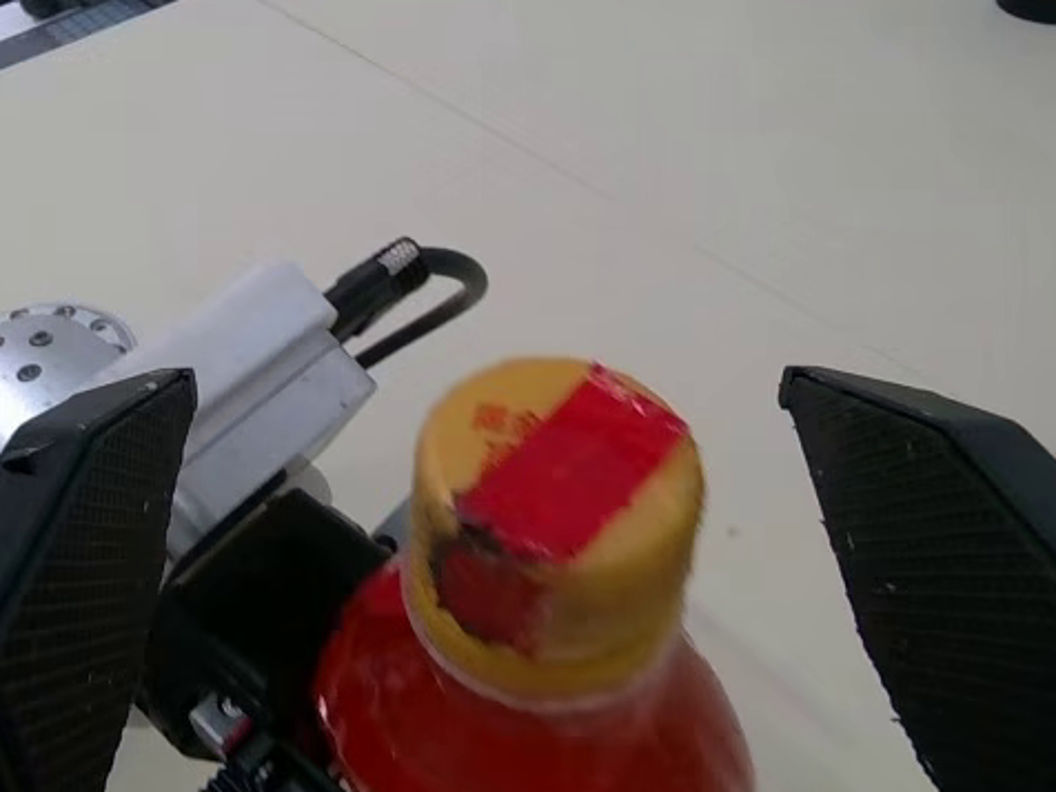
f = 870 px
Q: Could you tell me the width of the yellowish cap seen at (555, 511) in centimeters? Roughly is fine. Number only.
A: 3
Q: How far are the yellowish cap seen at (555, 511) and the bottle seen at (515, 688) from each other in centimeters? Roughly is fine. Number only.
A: 2
